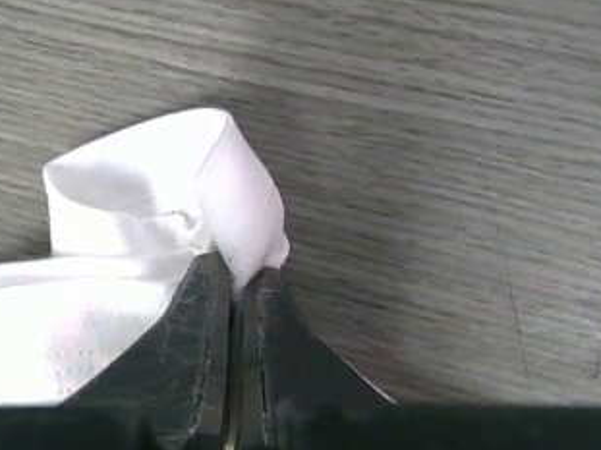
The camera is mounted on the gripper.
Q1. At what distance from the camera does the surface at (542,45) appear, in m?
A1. 0.136 meters.

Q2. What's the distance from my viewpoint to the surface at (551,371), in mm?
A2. 150 millimeters.

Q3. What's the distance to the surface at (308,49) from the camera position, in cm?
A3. 14.2 centimeters.

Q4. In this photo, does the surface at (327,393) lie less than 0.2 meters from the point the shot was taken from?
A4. Yes.

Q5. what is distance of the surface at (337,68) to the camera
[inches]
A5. 5.6 inches.

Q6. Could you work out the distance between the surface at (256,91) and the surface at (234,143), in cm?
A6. 1.1 centimeters.

